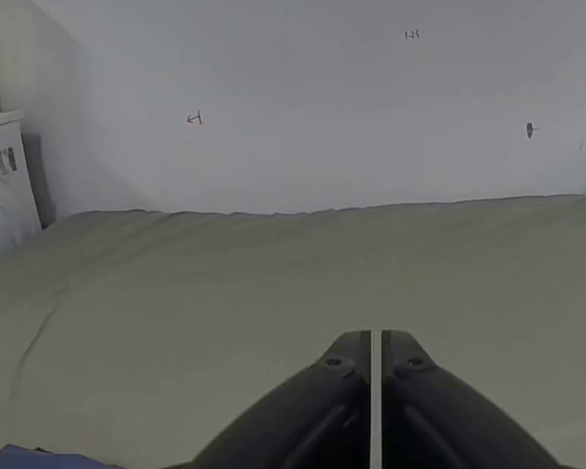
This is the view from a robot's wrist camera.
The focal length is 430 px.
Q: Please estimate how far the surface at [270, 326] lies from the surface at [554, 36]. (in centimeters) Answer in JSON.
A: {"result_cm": 106}
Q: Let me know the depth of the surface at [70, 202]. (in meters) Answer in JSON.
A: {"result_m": 1.45}
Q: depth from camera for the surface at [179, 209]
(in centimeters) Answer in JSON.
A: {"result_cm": 136}
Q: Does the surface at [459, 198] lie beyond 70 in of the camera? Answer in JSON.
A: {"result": false}
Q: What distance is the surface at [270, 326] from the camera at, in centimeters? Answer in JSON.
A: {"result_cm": 69}
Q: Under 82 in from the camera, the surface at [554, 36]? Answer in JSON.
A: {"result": true}
